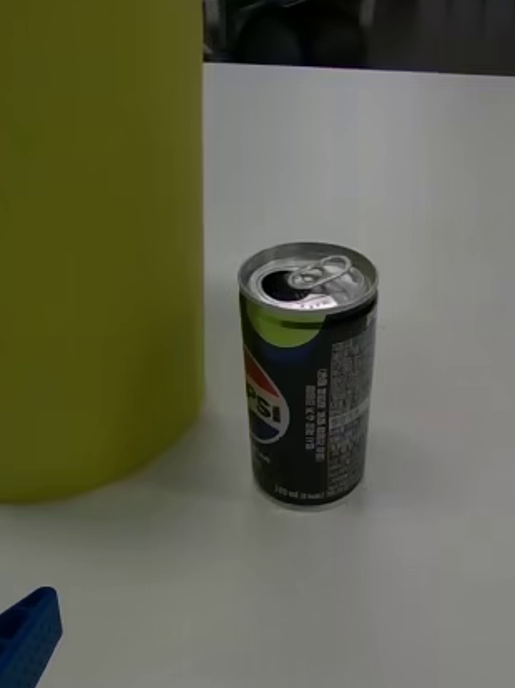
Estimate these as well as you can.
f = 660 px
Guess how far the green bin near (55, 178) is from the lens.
21.8 cm

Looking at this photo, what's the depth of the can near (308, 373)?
23.9 cm

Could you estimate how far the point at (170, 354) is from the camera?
29.6 cm

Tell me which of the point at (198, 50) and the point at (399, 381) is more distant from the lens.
the point at (399, 381)

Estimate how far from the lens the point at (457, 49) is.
392.5 cm

